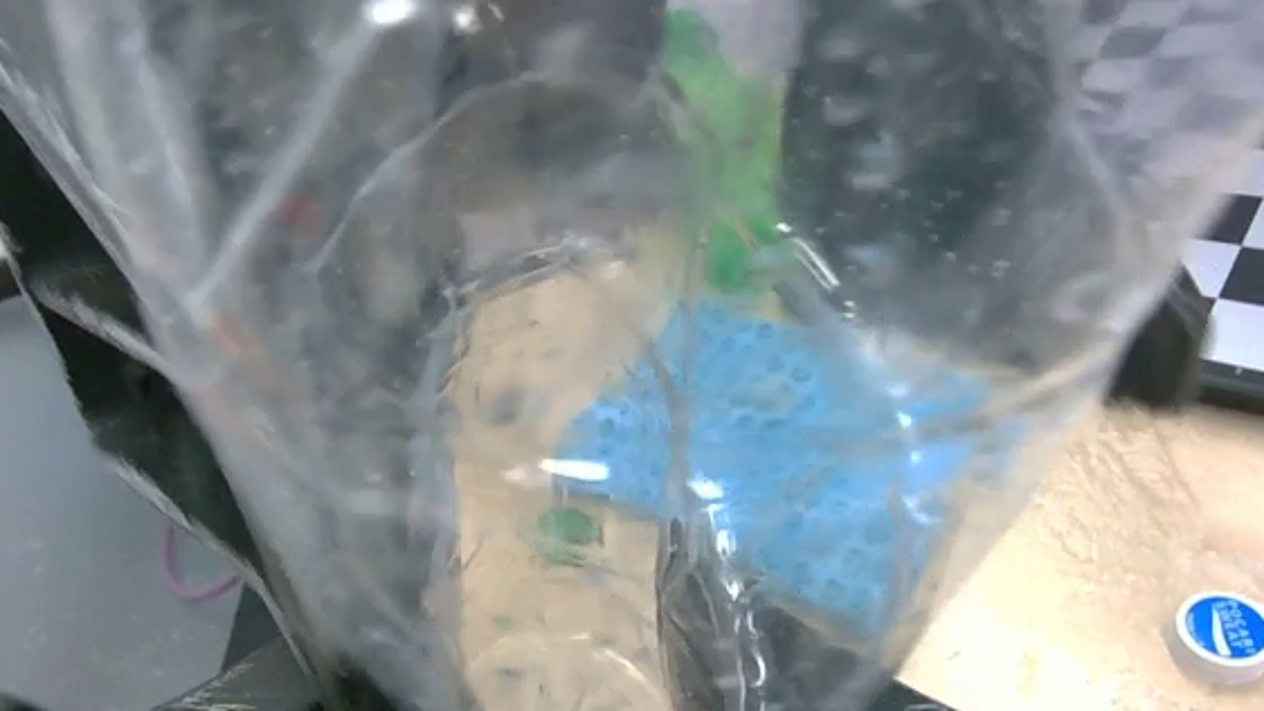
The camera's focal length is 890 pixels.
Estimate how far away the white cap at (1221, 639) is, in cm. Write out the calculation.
Real size ≈ 3.2 cm
Endpoints: (1221, 592), (1221, 685)
Size in pixels = 685 − 592 = 93 px
Distance = focal length × real size ÷ size in pixels = 890 × 3.2 ÷ 93 = 30.6 cm
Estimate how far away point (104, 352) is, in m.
0.117
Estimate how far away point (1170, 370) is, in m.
0.100
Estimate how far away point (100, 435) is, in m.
0.117
